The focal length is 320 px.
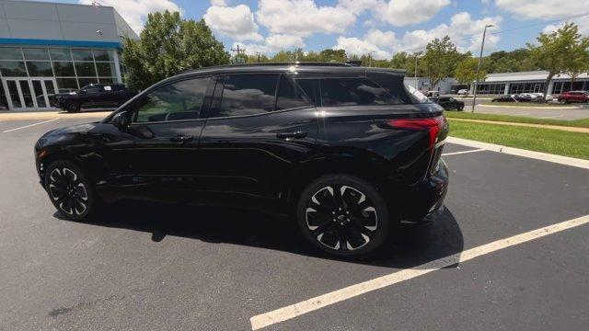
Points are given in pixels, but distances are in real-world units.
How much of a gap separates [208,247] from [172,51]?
25.4 meters

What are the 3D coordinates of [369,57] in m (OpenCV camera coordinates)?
(18.36, -26.47, 79.06)

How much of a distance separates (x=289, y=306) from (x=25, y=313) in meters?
1.97

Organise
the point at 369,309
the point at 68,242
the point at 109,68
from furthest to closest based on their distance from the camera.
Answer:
the point at 109,68, the point at 68,242, the point at 369,309

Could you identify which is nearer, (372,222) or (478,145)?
(372,222)

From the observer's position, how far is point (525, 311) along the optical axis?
7.66 ft

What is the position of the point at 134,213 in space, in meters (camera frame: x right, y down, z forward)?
(-2.09, 0.63, 4.22)

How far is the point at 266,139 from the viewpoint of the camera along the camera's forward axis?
10.1 ft

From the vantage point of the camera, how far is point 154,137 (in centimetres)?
344

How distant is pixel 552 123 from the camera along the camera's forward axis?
610 inches

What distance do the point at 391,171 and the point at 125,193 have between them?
298cm

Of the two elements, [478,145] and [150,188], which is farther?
[478,145]

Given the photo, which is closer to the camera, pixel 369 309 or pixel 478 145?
pixel 369 309

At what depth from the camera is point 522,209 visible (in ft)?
13.5

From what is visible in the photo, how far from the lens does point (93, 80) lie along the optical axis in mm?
25703

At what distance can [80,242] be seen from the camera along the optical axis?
3482 millimetres

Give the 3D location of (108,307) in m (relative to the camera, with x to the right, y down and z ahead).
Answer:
(-1.42, 1.08, 2.46)

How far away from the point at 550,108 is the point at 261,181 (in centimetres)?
4215

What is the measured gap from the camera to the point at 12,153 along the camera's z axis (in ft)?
27.7

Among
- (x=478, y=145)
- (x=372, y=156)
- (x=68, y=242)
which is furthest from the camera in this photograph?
(x=478, y=145)

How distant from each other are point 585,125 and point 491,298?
16557 mm

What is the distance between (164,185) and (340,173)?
1958 millimetres

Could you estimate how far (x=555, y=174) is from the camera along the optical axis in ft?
18.4
